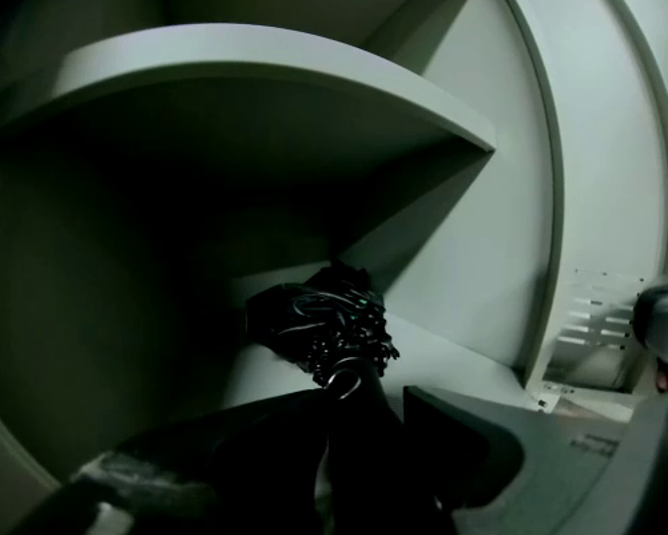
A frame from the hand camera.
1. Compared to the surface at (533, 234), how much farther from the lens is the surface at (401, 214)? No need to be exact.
Approx. 14 centimetres
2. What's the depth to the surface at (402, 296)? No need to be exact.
Approx. 27 centimetres
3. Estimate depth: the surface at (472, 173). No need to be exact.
Approx. 15 centimetres
